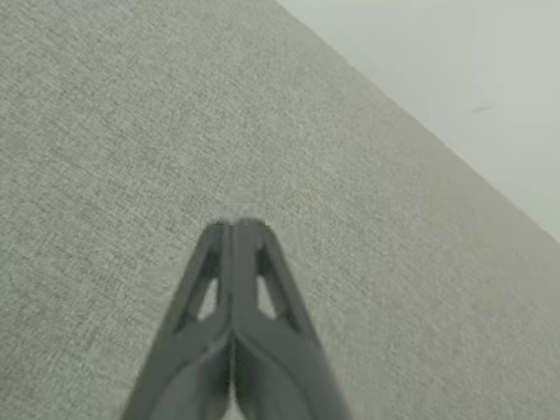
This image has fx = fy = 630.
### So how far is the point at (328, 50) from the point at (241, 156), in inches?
7.6 in.

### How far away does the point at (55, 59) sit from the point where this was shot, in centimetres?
23.1 cm.

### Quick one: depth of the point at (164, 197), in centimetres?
22.7 cm.

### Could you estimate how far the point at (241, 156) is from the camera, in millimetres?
272 mm.

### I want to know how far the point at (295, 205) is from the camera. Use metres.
0.277 m.

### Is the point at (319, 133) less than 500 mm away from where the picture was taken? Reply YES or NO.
YES.

